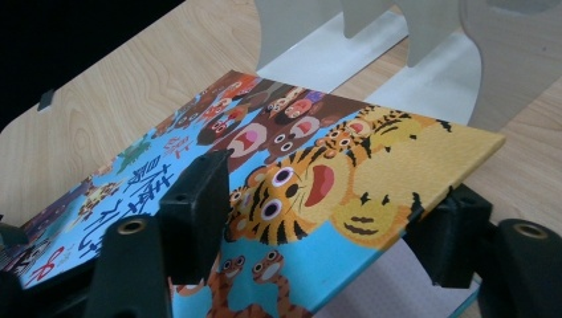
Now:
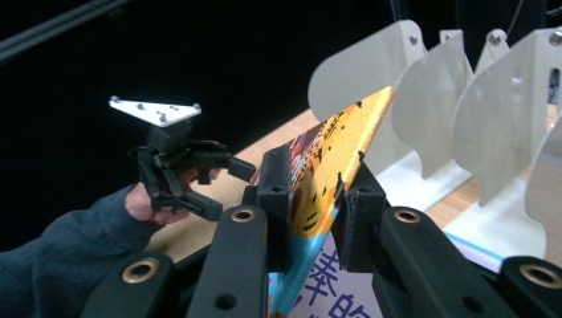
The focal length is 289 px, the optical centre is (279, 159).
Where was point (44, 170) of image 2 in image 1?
out of view
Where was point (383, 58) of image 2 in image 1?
out of view
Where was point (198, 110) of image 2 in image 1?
out of view
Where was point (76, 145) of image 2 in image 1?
out of view
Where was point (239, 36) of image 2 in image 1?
out of view
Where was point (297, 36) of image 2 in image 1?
out of view
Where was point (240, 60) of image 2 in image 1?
out of view
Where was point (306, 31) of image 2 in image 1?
out of view
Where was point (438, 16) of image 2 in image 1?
out of view
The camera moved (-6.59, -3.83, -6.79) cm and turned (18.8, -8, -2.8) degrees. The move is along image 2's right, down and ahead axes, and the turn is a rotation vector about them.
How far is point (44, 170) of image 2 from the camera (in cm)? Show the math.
Match in image 1: out of view, so can't triangulate
Depth by eye ≈ 101.7 cm
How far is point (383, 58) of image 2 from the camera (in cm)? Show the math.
Match in image 1: out of view, so can't triangulate
Depth by eye ≈ 32.5 cm
